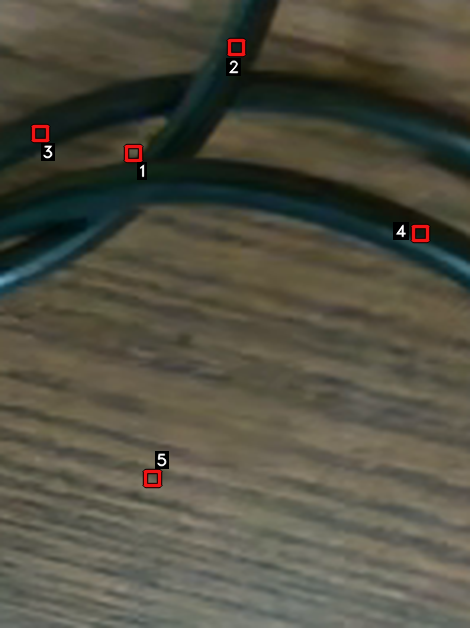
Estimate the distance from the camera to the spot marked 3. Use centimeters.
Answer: 9.8
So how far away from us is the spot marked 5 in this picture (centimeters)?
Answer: 10.0
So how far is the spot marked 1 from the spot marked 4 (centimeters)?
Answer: 2.8
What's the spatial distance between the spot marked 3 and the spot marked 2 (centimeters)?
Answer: 1.9
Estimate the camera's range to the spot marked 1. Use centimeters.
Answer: 10.1
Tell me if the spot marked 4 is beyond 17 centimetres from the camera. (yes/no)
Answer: no
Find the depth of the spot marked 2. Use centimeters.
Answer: 9.8
